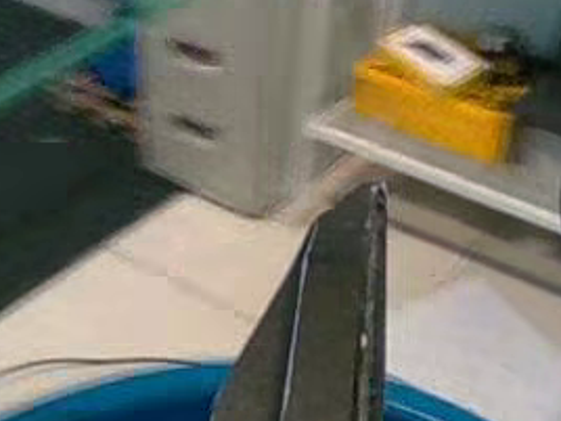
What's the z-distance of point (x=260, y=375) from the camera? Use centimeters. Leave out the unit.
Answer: 7.9
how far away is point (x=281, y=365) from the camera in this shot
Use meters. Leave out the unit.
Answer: 0.079
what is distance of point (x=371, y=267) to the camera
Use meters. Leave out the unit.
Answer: 0.088
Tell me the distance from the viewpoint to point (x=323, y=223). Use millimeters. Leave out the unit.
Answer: 97
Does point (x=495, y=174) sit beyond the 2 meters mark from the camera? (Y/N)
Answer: N
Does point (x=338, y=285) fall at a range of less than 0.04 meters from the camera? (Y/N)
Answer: N
